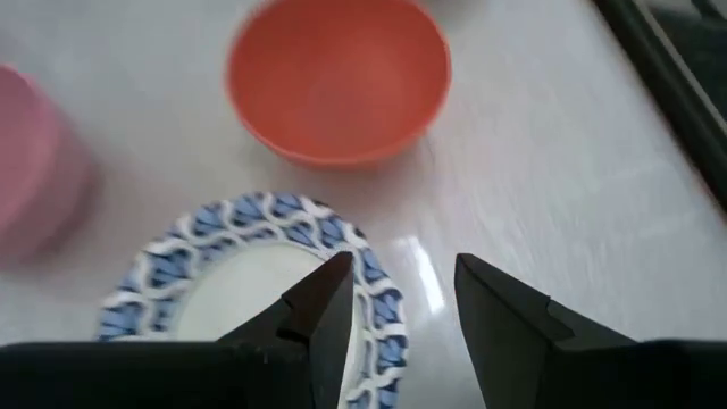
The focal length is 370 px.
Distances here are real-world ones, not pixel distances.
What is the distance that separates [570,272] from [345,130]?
0.227m

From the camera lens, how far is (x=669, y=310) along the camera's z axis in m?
0.290

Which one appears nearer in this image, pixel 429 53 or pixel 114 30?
pixel 429 53

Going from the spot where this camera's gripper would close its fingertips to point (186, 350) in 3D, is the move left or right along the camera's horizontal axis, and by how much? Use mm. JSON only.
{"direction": "left", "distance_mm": 28}

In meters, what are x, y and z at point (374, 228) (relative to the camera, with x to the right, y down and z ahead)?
(0.006, 0.020, 0.311)

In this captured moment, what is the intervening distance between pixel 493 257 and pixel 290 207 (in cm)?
17.2

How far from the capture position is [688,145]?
332 mm

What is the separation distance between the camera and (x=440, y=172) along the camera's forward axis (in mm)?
331

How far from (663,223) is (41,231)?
49.3cm

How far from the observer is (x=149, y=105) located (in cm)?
35.1

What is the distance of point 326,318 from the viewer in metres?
0.070

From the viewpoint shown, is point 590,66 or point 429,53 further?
point 590,66

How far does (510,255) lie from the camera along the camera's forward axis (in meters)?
0.305

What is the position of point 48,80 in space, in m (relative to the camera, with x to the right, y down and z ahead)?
(-0.319, -0.125, 0.361)

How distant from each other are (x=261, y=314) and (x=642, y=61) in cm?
43.8

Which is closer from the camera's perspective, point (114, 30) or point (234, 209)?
point (234, 209)

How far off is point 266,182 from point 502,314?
0.281m

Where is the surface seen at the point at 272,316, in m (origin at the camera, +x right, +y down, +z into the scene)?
(-0.018, 0.020, 0.067)

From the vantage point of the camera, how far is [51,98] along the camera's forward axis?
353 millimetres

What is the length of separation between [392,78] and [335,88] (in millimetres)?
54

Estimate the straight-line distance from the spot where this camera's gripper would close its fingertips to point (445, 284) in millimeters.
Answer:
199

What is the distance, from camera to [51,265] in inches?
11.68

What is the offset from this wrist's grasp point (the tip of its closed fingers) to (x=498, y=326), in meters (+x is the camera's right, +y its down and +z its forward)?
(0.016, 0.007, -0.034)

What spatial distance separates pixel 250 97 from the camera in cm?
27.8

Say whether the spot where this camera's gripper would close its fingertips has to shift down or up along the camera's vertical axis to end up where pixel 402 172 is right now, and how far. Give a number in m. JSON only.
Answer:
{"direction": "up", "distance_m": 0.048}
